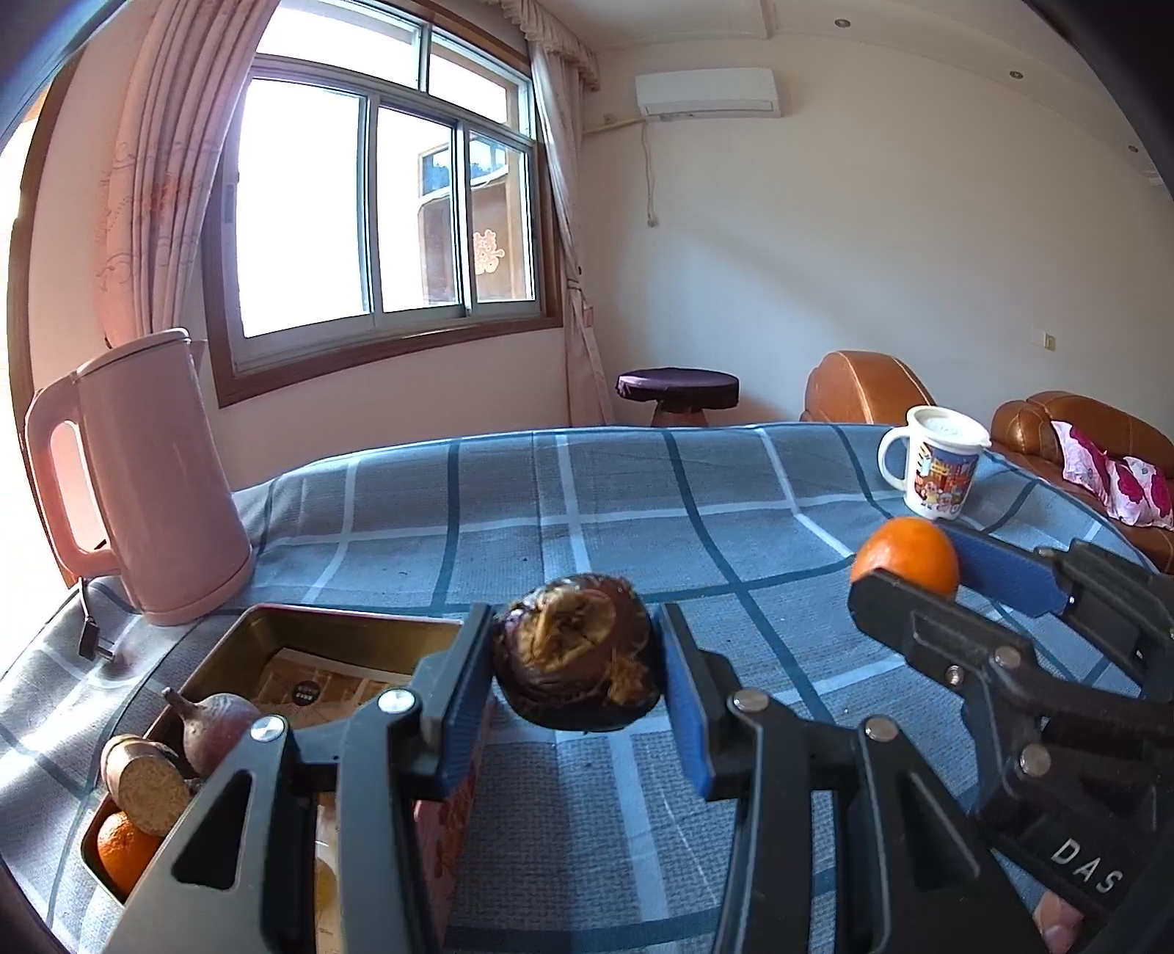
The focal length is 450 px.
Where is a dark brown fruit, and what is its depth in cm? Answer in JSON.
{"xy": [577, 654], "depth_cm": 9.9}
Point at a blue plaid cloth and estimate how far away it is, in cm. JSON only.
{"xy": [593, 846], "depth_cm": 13.8}
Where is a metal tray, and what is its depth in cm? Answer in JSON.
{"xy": [373, 641], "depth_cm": 21.8}
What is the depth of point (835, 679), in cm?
20.5
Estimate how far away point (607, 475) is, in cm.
40.8
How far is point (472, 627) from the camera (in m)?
0.105
